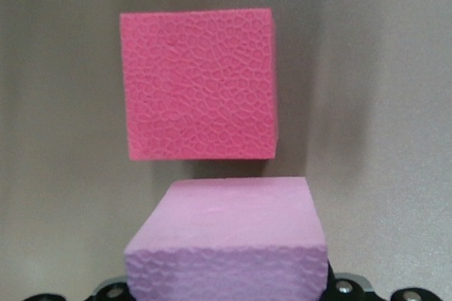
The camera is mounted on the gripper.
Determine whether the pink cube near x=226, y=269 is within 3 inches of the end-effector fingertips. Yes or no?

Yes.

